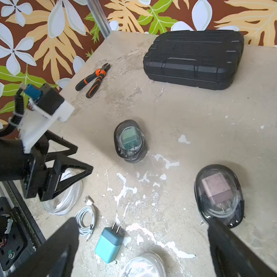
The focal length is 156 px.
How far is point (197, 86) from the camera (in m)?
0.422
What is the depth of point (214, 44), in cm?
38.5
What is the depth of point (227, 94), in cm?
39.2
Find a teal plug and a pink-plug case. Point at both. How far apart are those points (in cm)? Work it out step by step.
Teal plug: pixel (109, 244), depth ≈ 30.6 cm
Pink-plug case: pixel (219, 194), depth ≈ 27.9 cm
Gap in the image plane ≈ 22.6 cm
Depth gap = 30.6 - 27.9 = 2.7 cm
Straight-line distance = √(gap in the image plane² + depth gap²) = √(22.6² + 2.7²) = 22.8 cm
